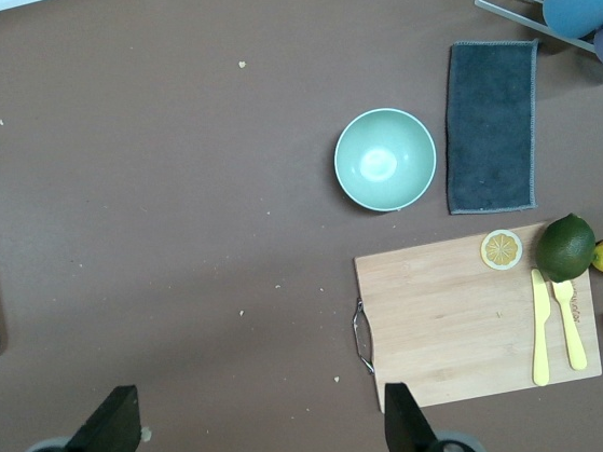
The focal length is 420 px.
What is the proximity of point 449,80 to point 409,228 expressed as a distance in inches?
8.42

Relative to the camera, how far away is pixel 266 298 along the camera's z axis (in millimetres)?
606

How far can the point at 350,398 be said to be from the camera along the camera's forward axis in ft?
2.020

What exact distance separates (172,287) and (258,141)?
9.66 inches

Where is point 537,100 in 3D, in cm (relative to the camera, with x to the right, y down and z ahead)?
(33.4, -17.7, 60.0)

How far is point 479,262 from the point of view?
599mm

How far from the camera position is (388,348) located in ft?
1.972

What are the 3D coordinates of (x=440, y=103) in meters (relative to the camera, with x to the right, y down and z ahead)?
(0.196, -0.173, 0.597)

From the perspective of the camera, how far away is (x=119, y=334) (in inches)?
23.83

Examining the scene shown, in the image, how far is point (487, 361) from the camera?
60.5cm

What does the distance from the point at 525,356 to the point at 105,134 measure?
688 mm

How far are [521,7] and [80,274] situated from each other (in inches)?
28.91

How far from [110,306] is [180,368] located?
5.43 inches

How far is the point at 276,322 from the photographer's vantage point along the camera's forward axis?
608 mm

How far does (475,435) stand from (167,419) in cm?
46.3

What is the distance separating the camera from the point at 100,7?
582mm

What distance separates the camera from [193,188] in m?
0.596

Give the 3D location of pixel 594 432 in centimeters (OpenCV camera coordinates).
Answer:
(43.9, 30.9, 62.2)
